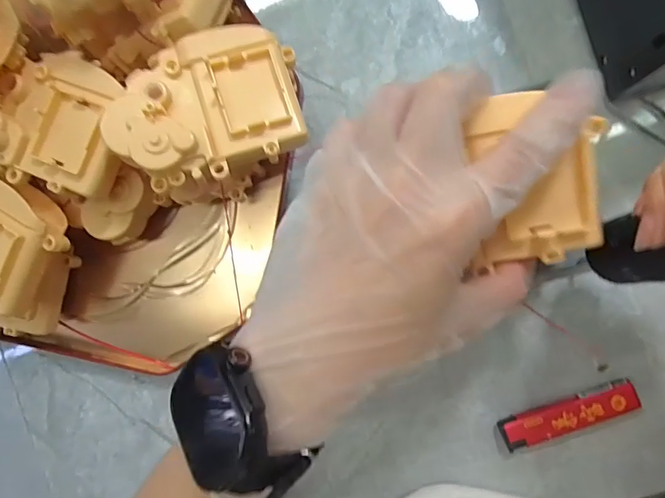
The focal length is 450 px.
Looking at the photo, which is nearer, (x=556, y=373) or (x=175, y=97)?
(x=175, y=97)

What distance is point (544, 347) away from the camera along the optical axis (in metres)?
0.274

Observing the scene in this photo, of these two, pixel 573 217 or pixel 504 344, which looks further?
pixel 504 344

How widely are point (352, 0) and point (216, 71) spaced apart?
0.373ft

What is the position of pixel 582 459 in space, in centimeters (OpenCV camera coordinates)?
(15.1, 12.7, 27.2)

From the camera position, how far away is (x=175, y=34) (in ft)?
0.795

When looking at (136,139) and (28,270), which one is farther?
(28,270)

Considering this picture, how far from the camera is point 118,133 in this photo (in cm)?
22.1

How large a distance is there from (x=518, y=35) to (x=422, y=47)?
0.058 metres

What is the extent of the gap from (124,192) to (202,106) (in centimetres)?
7.7

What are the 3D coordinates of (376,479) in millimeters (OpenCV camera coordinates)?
(28, 147, 287)

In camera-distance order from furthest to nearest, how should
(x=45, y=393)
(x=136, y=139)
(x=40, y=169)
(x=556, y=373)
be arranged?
1. (x=45, y=393)
2. (x=556, y=373)
3. (x=40, y=169)
4. (x=136, y=139)

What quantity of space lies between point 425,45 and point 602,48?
99 millimetres

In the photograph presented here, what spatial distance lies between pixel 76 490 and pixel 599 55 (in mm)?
441

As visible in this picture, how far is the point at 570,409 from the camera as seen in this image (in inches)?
10.33

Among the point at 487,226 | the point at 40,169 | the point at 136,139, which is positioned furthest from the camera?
the point at 40,169

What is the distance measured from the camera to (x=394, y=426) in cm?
28.6

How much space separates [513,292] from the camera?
0.190m

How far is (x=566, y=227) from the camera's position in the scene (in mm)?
188

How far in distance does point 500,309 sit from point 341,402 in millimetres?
76

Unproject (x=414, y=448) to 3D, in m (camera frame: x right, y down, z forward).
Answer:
(0.052, 0.126, 0.285)

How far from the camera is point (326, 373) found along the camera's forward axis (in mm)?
166

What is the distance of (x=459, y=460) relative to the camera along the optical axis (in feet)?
0.919
